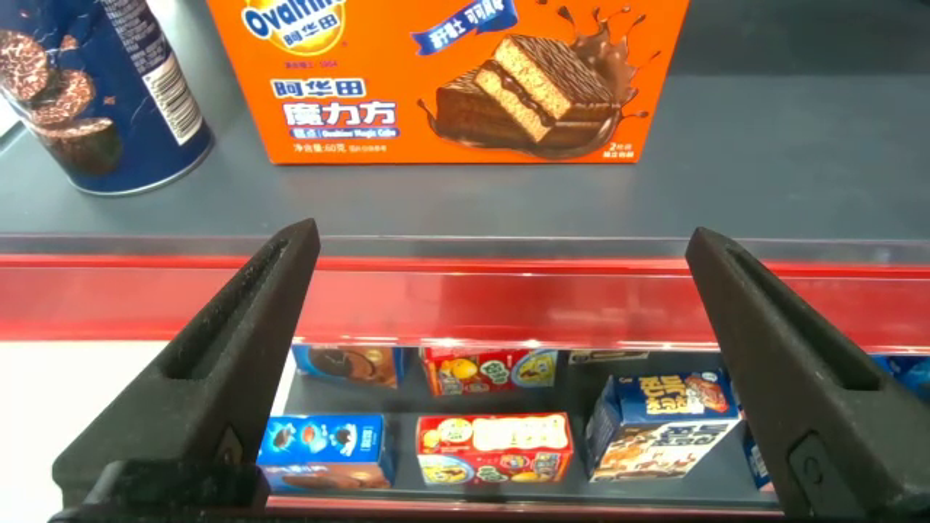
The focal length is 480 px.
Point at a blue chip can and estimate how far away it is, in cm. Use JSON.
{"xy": [95, 89], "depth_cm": 18.8}
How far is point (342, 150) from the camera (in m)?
0.23
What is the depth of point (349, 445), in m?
0.48
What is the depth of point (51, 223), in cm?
20.2
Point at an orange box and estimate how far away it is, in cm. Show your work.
Location: (454, 80)
Edges: (240, 82), (663, 82)
Apparent span = 663 - 240 = 423 px
True span ~ 18.2 cm
Distance = focal length * true span / apparent span = 480 * 18.2 / 423 = 20.7 cm
